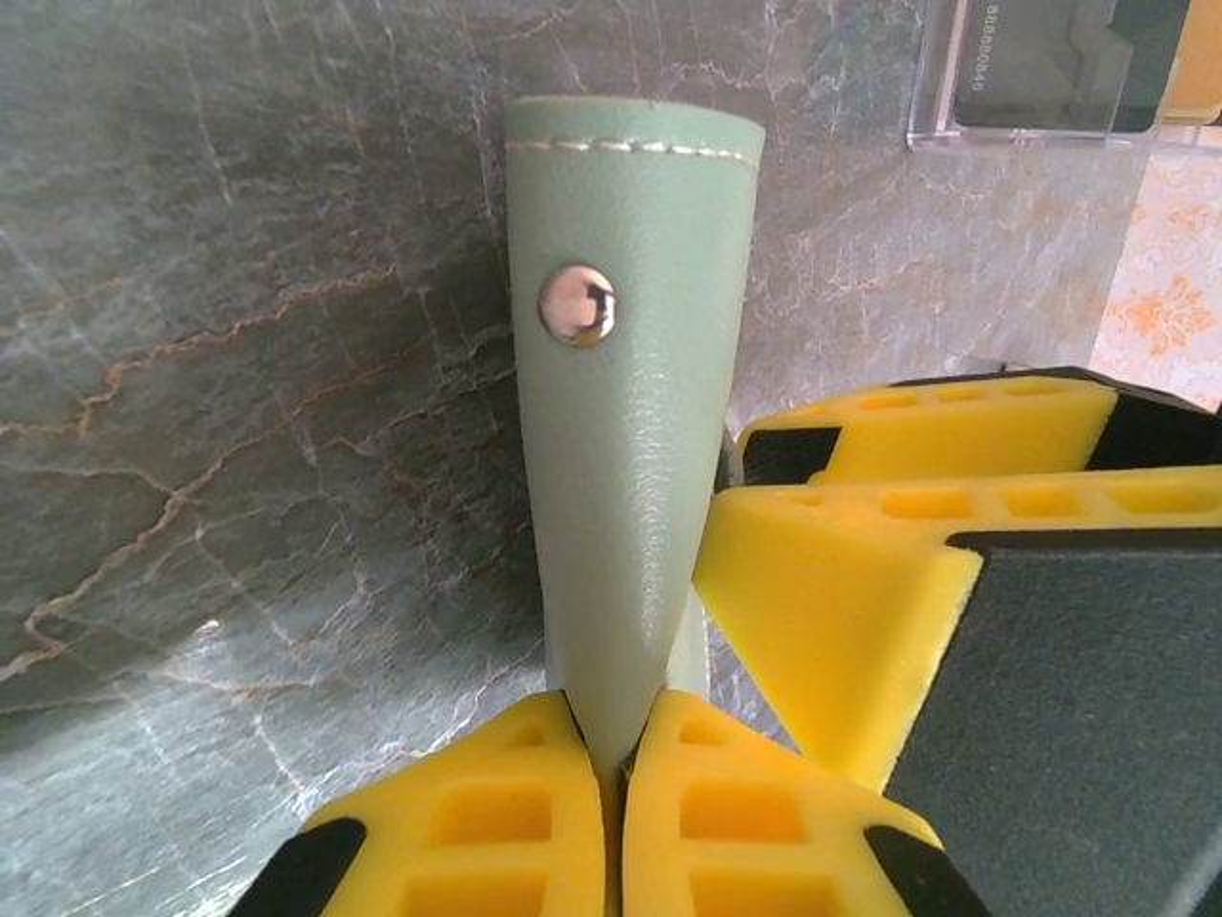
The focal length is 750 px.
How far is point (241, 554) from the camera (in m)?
0.095
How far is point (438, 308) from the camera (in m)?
0.107
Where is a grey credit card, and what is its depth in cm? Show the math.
Pixel: (1045, 65)
Edges: (959, 66), (1173, 66)
Apparent span = 1173 - 959 = 214 px
Physical span ≈ 5.4 cm
Distance = focal length * physical span / apparent span = 750 * 5.4 / 214 = 18.9 cm
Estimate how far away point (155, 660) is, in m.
0.091
